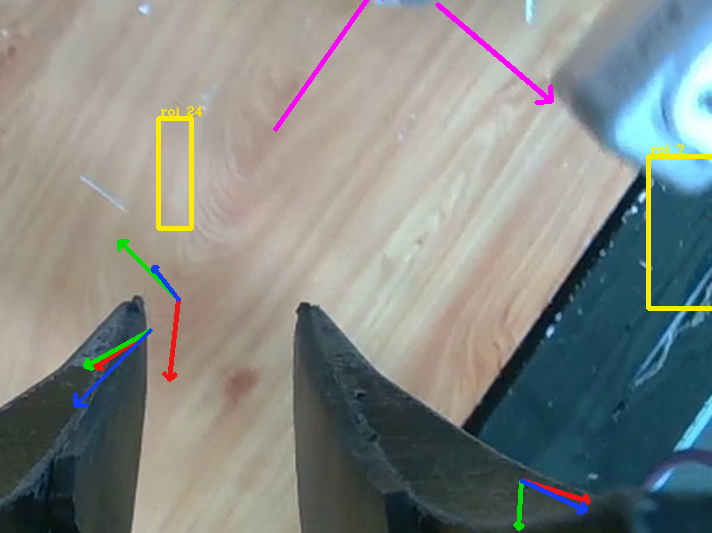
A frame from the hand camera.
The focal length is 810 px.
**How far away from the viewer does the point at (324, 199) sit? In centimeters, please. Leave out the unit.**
33.9

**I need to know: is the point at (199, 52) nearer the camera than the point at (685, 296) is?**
Yes.

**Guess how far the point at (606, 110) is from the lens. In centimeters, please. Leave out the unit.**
18.2

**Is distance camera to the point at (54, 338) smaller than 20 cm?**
No.

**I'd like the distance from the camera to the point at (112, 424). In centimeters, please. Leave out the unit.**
8.9

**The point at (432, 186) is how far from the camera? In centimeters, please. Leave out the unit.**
36.0

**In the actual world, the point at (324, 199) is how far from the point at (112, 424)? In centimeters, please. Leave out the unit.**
25.4

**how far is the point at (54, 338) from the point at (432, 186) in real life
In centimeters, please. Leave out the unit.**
17.3

